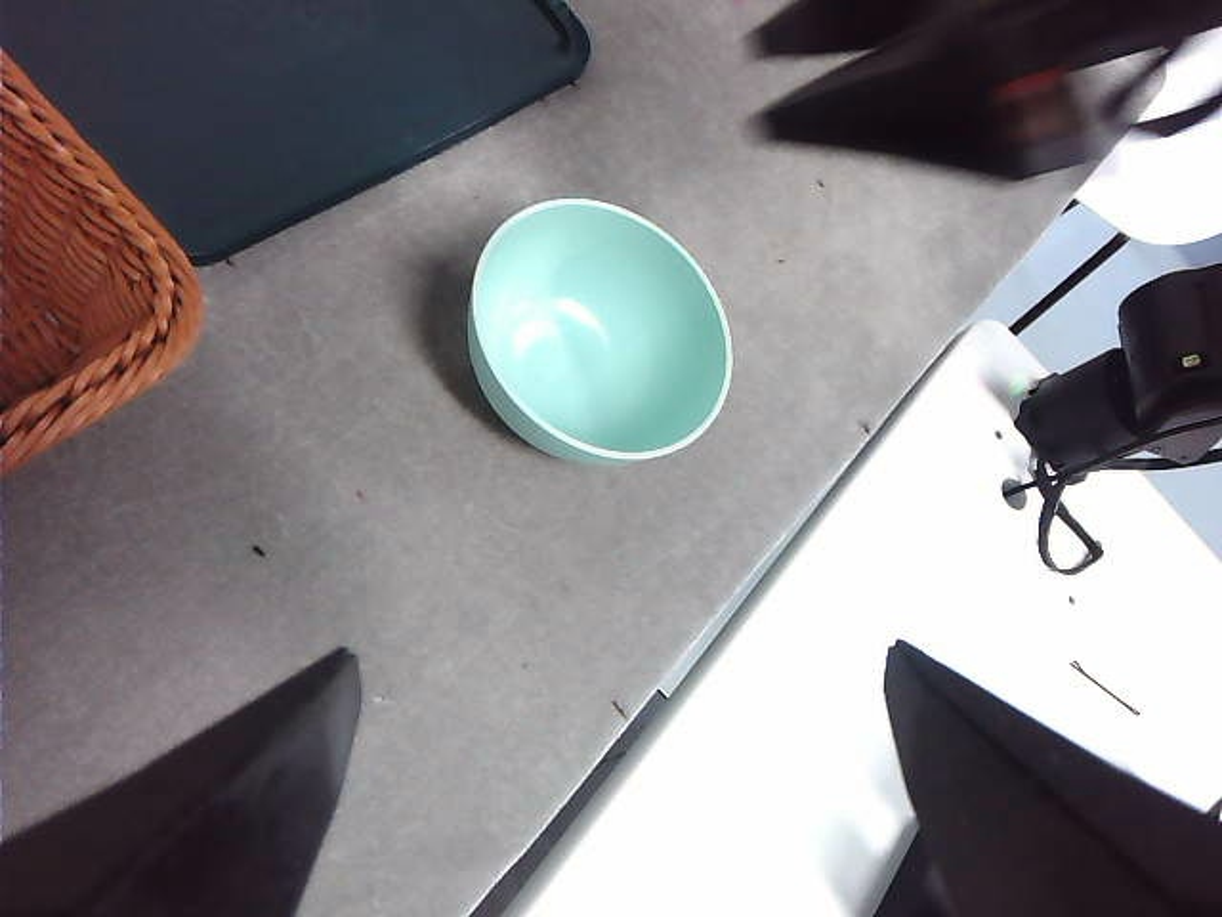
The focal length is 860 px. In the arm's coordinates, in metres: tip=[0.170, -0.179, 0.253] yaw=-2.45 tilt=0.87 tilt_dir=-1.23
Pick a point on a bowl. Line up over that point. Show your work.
Bowl: at (602, 331)
Spot straight below the gripper: (387, 791)
Error right in the picture ≈ 0.077 m
Error up in the picture ≈ 0.213 m
Picture right, in the arm's axes = (cos(yaw), sin(yaw)) = (cos(-2.45), sin(-2.45)) = (-0.770, -0.638)
Picture up, in the arm's axes = (-sin(yaw), cos(yaw)) = (0.638, -0.770)
Move = error right × picture right + error up × picture up = 0.077 × (-0.770, -0.638) + 0.213 × (0.638, -0.770) = (0.077, -0.213) m
New position = tip + move = (0.170, -0.179) + (0.077, -0.213) = (0.247, -0.392) m
Distance to move = √(0.077² + (-0.213)²) = 0.226 m
Lined up before moving (within 0.02 m)? 0.226 ≥ 0.02, so no
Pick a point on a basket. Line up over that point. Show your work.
Basket: at (86, 287)
Spot straight below the gripper: (387, 791)
Error right in the picture ≈ -0.126 m
Error up in the picture ≈ 0.156 m
Picture right, in the arm's axes = (cos(yaw), sin(yaw)) = (cos(-2.45), sin(-2.45)) = (-0.770, -0.638)
Picture up, in the arm's axes = (-sin(yaw), cos(yaw)) = (0.638, -0.770)
Move = error right × picture right + error up × picture up = -0.126 × (-0.770, -0.638) + 0.156 × (0.638, -0.770) = (0.197, -0.040) m
New position = tip + move = (0.170, -0.179) + (0.197, -0.040) = (0.367, -0.219) m
Distance to move = √(0.197² + (-0.040)²) = 0.201 m
Lined up before moving (within 0.02 m)? 0.201 ≥ 0.02, so no
